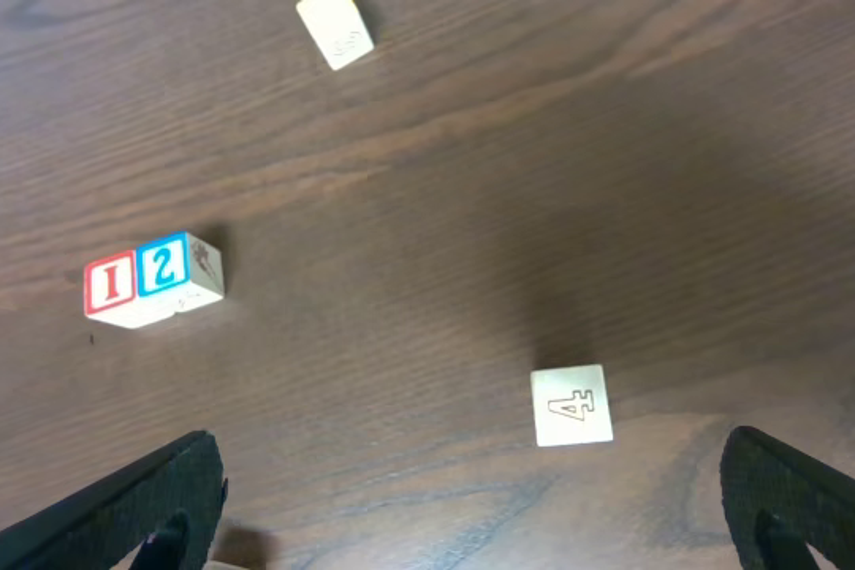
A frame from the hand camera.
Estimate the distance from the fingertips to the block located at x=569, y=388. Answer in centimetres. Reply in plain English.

The block located at x=569, y=388 lies roughly 12.1 cm from the fingertips.

